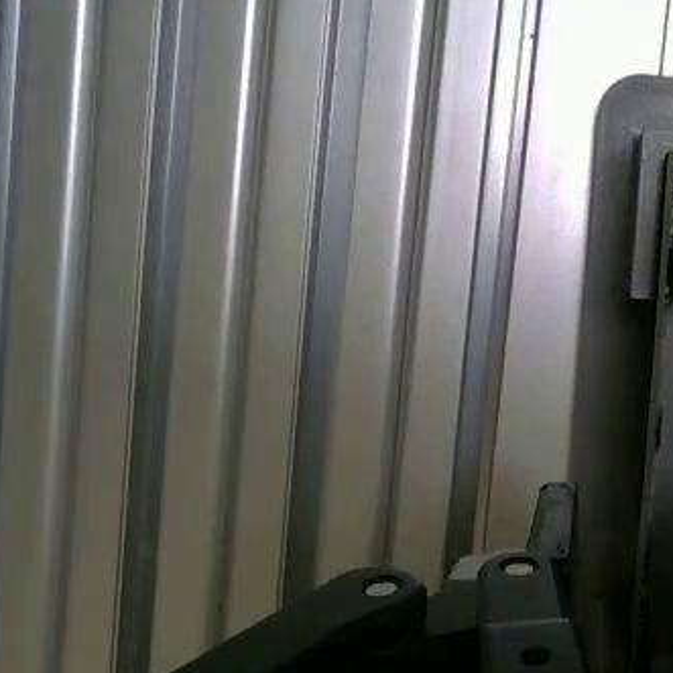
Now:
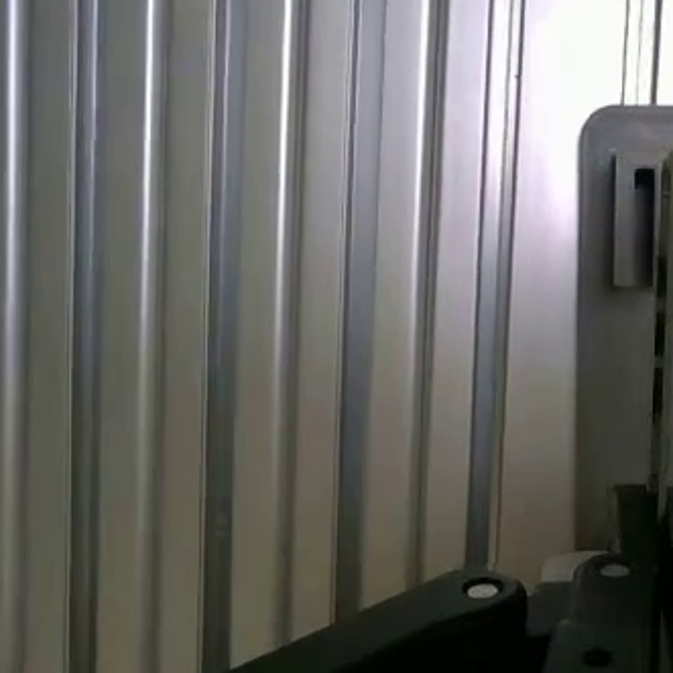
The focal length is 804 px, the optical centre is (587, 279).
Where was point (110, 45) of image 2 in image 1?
out of view
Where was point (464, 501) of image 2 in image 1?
[440, 541]
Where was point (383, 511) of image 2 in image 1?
[342, 547]
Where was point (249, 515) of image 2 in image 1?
[182, 543]
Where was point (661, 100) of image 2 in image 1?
out of view
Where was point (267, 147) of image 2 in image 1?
[224, 103]
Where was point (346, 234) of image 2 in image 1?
[315, 214]
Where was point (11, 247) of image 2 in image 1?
out of view
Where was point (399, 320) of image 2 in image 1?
[373, 321]
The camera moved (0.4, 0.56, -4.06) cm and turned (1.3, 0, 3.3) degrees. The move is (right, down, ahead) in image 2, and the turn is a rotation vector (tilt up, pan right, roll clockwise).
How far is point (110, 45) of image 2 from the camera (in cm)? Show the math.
Match in image 1: out of view, so can't triangulate
Depth by eye ≈ 22.9 cm
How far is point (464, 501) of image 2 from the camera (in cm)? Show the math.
Match in image 1: (440, 541)
Lens distortion: small
Corrected for the turn = (440, 541) rotated by (-1.3, 0, -3.3) degrees = (455, 569)
Shift in y = 569 - 501 = 68 px
Pixels from centre = 569 - 279 = 290 px
Depth = (focal length · move down - pixels from centre · move ahead) / shift = (804 · 0.56 - 290 · (-4.06)) / 68 = (450.24 - (-1177.4)) / 68 = 1627.64 / 68 = 23.9 cm
